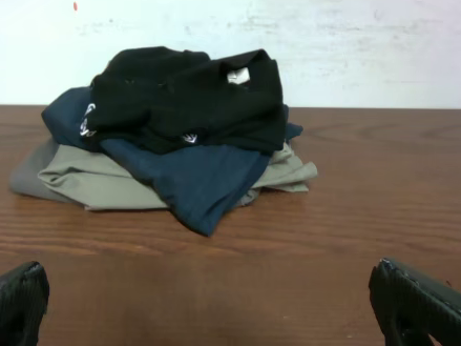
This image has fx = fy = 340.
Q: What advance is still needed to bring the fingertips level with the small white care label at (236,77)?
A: 35 cm
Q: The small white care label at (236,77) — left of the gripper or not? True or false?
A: false
